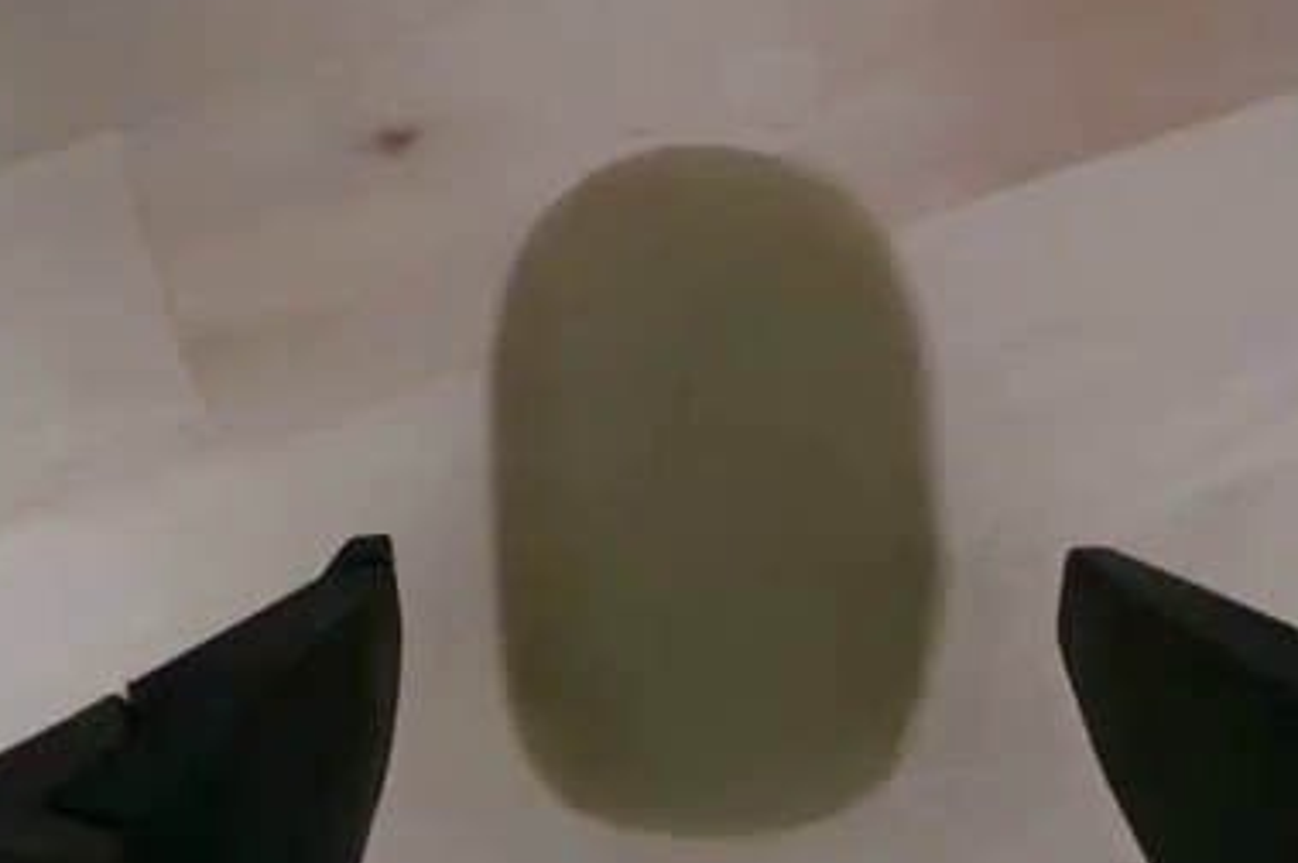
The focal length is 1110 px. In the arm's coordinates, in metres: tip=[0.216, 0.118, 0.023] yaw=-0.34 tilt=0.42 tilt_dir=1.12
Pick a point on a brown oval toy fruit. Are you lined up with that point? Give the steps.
Brown oval toy fruit: pixel (710, 481)
Going straight down, the gripper lands at: (691, 559)
Gap right in the image ≈ 0.003 m
Gap up in the image ≈ 0.010 m
Image right, in the arm's axes = (cos(yaw), sin(yaw)) = (cos(-0.34), sin(-0.34)) = (0.943, -0.333)
Image up, in the arm's axes = (-sin(yaw), cos(yaw)) = (0.333, 0.943)
Move = gap right × image right + gap up × image up = 0.003 × (0.943, -0.333) + 0.010 × (0.333, 0.943) = (0.006, 0.008) m
Target = tip + move = (0.216, 0.118) + (0.006, 0.008) = (0.222, 0.126) m
Distance to move = √(0.006² + 0.008²) = 0.010 m
Lined up (within 0.02 m)? 0.010 < 0.02, so yes
